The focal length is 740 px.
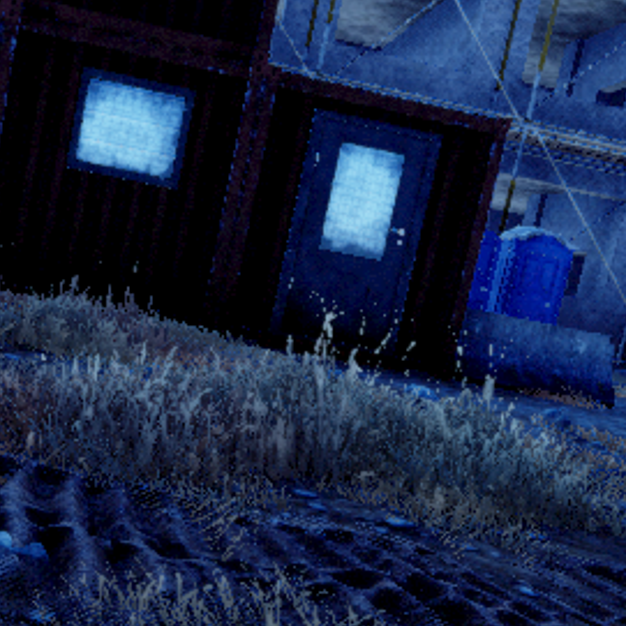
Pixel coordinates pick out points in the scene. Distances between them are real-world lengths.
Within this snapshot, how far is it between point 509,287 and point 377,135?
22.7 ft

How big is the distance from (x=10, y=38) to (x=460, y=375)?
5.51 metres

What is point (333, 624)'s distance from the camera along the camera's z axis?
1.51 m

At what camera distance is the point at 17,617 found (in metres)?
1.20

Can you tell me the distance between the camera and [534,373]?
849 cm

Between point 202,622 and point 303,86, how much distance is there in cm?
647

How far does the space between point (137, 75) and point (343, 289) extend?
2.86 m

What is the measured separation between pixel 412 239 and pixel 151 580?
256 inches

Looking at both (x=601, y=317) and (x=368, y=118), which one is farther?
(x=601, y=317)

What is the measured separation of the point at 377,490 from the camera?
101 inches

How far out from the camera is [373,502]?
2.51 m

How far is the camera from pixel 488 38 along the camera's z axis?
16.2 meters

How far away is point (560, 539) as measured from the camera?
264 centimetres

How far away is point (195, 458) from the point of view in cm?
225

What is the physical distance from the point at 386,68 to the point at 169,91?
964 cm

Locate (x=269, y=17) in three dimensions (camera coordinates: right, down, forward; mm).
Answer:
(-469, -2739, 7039)

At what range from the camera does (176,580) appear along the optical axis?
1.48 m

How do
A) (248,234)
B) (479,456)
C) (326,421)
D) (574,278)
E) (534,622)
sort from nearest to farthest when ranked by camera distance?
(534,622), (326,421), (479,456), (248,234), (574,278)

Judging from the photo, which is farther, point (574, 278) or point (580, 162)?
point (574, 278)

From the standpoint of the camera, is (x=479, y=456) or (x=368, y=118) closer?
(x=479, y=456)

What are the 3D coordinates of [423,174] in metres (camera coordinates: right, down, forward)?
(1.00, -1.34, 7.63)

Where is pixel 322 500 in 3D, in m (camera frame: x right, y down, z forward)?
(0.01, 0.61, 2.41)

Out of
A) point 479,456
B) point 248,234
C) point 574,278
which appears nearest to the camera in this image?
point 479,456
